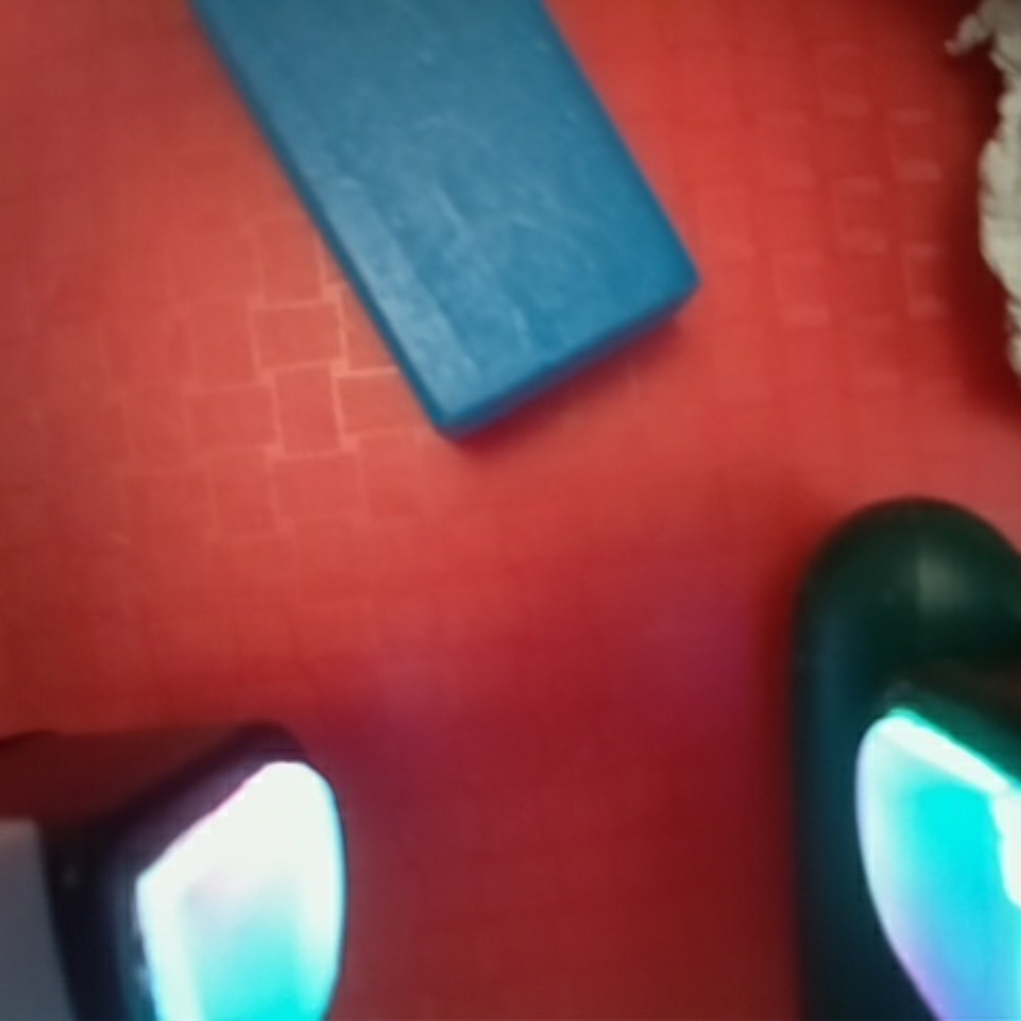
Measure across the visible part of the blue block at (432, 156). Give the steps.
Real size ≈ 2.8 cm
Edges: (318, 224), (578, 71)
Apparent size = √((578 - 318)² + (224 - 71)²) = 302 px
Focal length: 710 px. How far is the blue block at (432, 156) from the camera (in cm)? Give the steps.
Distance from the camera = focal length × real size / apparent size = 710 × 2.8 / 302 = 6.6 cm
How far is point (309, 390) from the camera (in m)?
0.079
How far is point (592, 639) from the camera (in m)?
0.084
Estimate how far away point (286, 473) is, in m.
0.079
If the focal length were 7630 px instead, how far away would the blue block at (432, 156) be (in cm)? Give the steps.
Distance from the camera = focal length × real size / apparent size = 7630 × 2.8 / 302 = 70.7 cm
